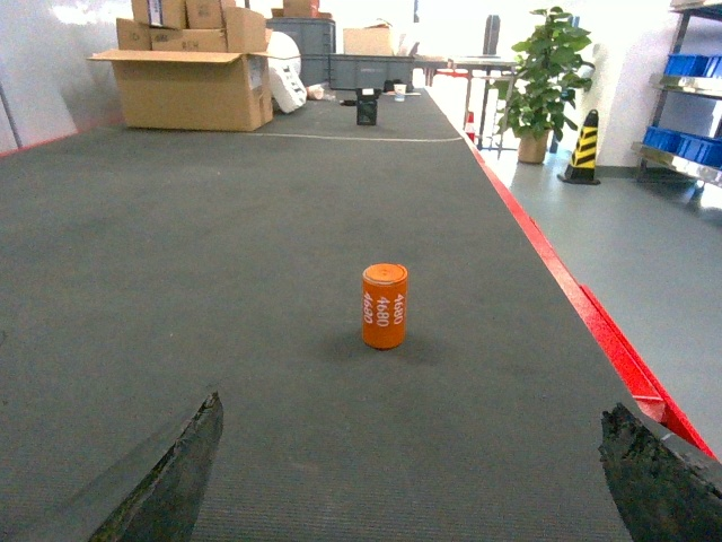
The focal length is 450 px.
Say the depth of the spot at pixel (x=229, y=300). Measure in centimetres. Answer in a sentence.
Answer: The camera is separated from the spot at pixel (x=229, y=300) by 54.5 centimetres.
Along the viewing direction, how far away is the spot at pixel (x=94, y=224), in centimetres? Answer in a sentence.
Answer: The spot at pixel (x=94, y=224) appears at a camera distance of 76.7 centimetres.
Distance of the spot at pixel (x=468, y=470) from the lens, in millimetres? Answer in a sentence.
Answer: The spot at pixel (x=468, y=470) is at a depth of 336 millimetres.
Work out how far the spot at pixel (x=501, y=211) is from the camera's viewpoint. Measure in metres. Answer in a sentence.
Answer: In this image, the depth of the spot at pixel (x=501, y=211) is roughly 0.867 metres.
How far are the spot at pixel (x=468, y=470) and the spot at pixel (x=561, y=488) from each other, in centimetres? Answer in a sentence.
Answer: The Euclidean distance from the spot at pixel (x=468, y=470) to the spot at pixel (x=561, y=488) measures 6.6 centimetres.
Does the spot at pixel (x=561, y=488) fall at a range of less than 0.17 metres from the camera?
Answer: No
